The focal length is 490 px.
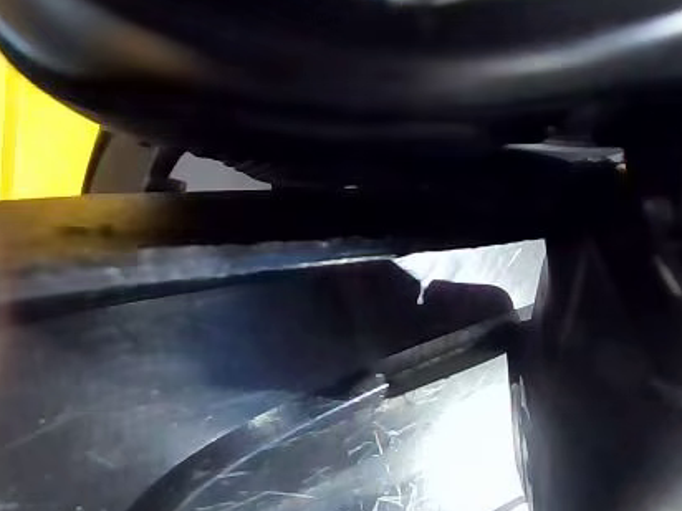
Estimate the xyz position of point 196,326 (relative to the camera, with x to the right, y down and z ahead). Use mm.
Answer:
(-19, 10, 71)

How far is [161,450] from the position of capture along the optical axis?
76 millimetres

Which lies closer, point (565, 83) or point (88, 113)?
point (565, 83)

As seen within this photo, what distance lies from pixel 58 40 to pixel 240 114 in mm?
18

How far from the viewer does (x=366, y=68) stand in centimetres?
4.8

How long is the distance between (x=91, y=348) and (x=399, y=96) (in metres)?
0.049

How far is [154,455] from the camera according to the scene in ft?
0.248

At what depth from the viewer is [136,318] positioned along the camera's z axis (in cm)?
6.8

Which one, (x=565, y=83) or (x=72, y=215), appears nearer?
(x=565, y=83)

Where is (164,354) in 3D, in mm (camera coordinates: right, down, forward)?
(-23, 14, 71)

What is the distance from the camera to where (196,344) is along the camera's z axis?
72 mm

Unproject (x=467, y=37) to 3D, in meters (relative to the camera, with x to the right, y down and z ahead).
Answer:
(0.012, -0.020, 0.045)

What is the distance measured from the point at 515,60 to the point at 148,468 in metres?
0.073

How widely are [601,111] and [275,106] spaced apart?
3.4 cm

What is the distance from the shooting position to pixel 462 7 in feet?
0.146

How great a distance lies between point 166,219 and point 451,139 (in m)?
0.037

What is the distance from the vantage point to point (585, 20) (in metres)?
0.042

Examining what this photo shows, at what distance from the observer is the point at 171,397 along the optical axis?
7.3 cm

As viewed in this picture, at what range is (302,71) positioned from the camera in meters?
0.050
